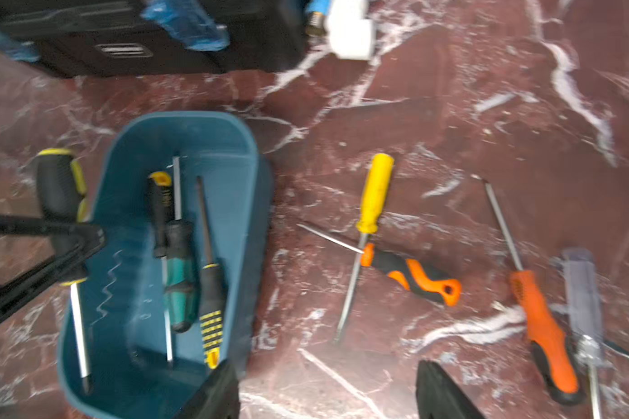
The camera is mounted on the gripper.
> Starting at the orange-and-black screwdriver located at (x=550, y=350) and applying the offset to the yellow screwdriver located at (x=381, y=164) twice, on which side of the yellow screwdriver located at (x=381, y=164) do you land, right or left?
left
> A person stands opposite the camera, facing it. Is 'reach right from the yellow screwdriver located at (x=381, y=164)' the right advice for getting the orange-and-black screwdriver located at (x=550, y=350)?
no
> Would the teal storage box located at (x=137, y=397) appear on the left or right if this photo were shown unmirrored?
left
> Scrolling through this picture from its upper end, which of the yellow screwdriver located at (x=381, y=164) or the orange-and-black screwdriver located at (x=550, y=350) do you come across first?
the yellow screwdriver
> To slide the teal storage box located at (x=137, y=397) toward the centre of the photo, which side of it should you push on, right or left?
left
